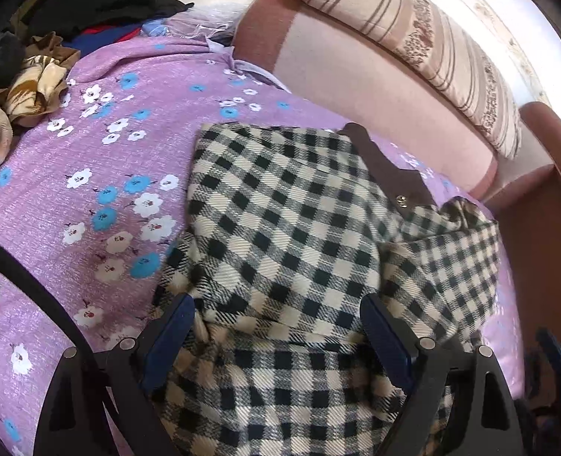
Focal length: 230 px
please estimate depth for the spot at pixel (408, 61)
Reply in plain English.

Maybe 12.0in.

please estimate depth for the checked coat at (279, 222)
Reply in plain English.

Maybe 7.3in.

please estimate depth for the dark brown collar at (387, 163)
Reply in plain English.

Maybe 11.6in.

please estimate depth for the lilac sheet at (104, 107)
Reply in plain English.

Maybe 7.7in.

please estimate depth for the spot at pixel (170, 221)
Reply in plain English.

Maybe 6.6in.

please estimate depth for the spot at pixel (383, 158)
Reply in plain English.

Maybe 11.6in.

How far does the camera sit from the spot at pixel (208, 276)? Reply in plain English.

The depth is 5.4in.

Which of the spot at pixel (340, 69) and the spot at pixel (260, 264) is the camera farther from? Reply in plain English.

My answer is the spot at pixel (340, 69).

